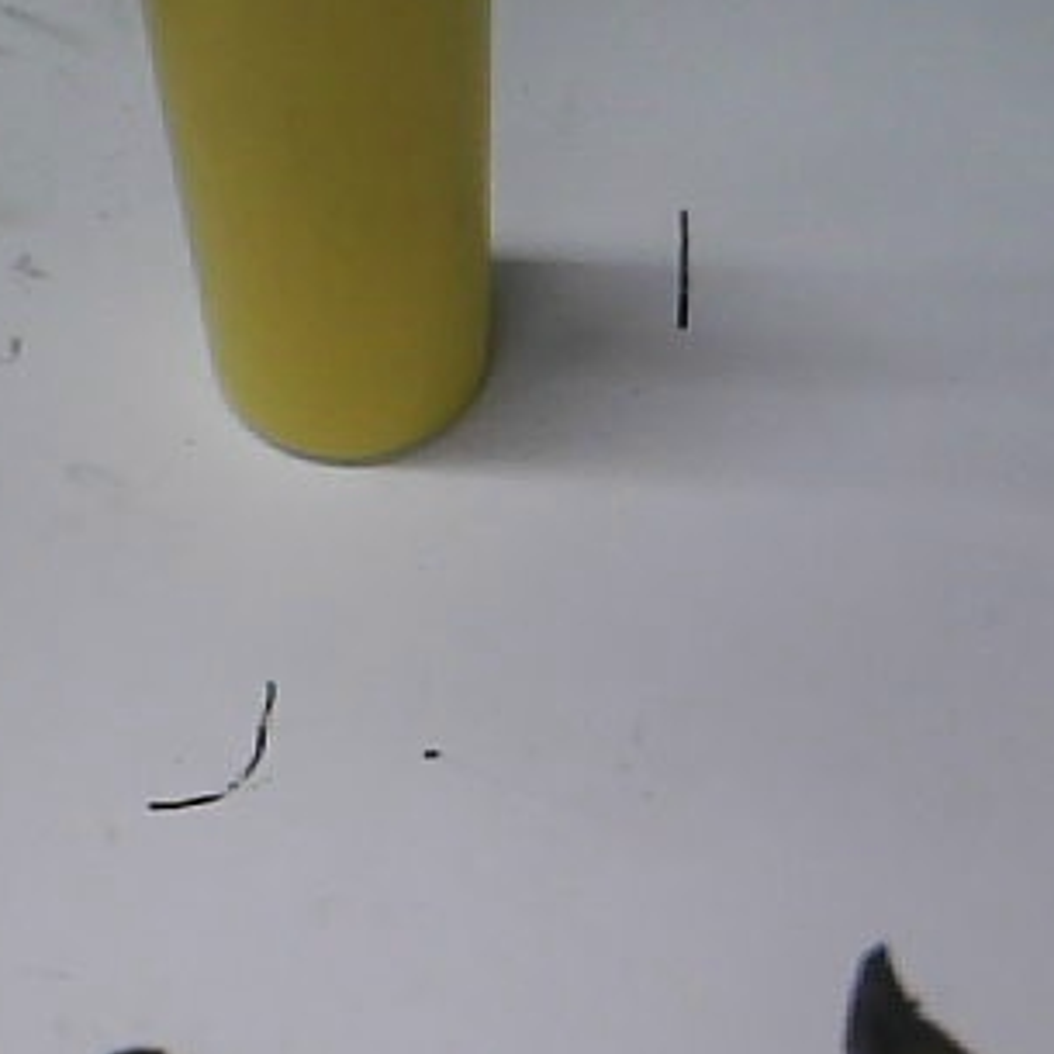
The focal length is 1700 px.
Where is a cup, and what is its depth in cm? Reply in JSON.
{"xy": [319, 36], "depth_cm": 27.8}
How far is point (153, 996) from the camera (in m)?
0.316
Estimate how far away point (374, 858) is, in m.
0.330
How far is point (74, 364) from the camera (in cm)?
39.3
